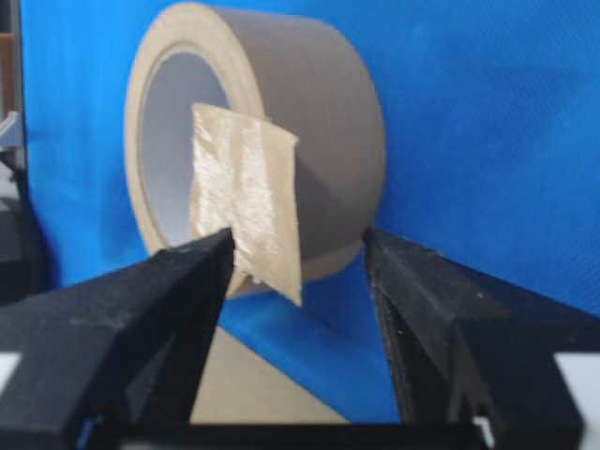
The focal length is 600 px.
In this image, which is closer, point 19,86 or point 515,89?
point 515,89

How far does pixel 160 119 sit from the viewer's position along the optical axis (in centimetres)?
23.8

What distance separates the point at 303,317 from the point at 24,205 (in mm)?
371

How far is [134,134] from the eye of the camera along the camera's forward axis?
0.245 meters

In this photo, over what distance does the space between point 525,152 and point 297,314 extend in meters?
0.120

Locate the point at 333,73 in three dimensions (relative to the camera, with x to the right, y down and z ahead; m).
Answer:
(0.014, -0.046, 0.184)

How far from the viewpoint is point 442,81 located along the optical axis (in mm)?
175

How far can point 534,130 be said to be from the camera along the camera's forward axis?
0.505ft

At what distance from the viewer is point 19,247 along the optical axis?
0.493 m

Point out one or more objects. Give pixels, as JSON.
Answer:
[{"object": "roll", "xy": [300, 104]}, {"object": "tape", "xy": [246, 199]}]

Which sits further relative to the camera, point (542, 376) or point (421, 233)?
point (421, 233)

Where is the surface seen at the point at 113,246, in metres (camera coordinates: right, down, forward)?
(-0.114, 0.016, 0.388)

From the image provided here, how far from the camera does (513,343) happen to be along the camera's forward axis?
0.073 metres

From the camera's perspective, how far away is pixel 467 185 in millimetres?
172

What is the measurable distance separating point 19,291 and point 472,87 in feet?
1.422

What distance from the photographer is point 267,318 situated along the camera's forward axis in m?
0.256

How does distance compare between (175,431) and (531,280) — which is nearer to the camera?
(175,431)

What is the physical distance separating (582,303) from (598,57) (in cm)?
6.0
